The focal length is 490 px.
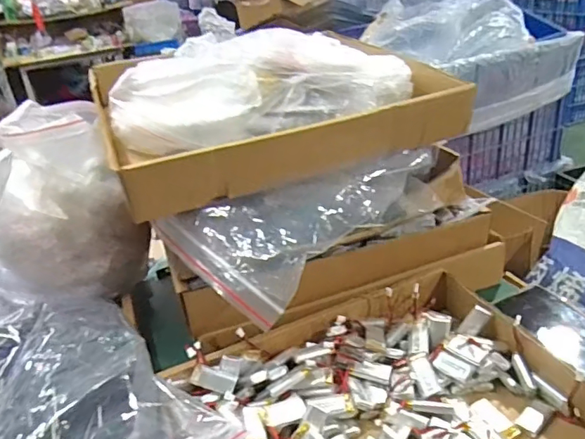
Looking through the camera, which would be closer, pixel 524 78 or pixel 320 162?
pixel 320 162

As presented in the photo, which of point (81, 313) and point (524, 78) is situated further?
point (524, 78)

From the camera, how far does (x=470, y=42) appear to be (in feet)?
4.587

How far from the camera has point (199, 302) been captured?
20.27 inches

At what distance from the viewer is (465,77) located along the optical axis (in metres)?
1.354

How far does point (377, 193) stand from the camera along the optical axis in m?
0.524

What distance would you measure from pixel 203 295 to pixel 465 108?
343 millimetres

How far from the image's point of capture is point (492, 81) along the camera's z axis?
139.3cm

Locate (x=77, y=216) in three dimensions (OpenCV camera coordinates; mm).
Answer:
(-236, -3, 542)

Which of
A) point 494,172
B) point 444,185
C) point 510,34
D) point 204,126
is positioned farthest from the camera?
point 494,172

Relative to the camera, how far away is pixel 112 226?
562 millimetres

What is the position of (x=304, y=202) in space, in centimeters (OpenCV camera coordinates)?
(1.3, -1.7, 50.4)

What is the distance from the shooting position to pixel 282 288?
42.9cm

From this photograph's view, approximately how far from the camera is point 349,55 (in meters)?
0.527

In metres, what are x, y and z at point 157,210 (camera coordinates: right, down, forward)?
(-0.126, -0.009, 0.460)

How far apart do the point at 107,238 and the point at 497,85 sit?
123.1cm

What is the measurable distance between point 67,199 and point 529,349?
1.636 feet

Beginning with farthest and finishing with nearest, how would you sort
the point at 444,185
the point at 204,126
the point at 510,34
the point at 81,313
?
the point at 510,34 → the point at 444,185 → the point at 204,126 → the point at 81,313

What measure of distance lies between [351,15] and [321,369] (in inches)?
83.99

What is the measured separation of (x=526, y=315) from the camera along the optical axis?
51.8 centimetres

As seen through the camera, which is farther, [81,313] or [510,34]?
[510,34]

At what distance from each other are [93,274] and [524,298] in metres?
0.486

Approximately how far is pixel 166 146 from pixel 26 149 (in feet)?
0.479
